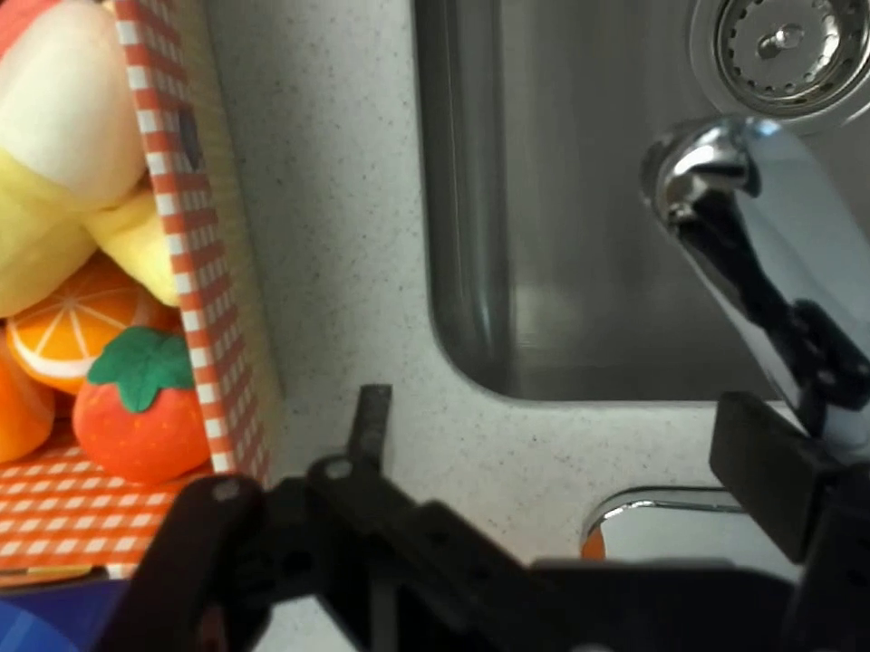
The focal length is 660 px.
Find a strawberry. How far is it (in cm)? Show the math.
Location: (145, 434)
Edges: (118, 334), (151, 483)
Span in the image = √((151 - 118)² + (483 - 334)²) = 153 px
Physical span ≈ 5.2 cm
Depth = focal length × physical span / span in the image = 660 × 5.2 / 153 = 22.4 cm
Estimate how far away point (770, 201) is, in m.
0.105
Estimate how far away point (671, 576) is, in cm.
9.4
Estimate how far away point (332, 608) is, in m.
0.116
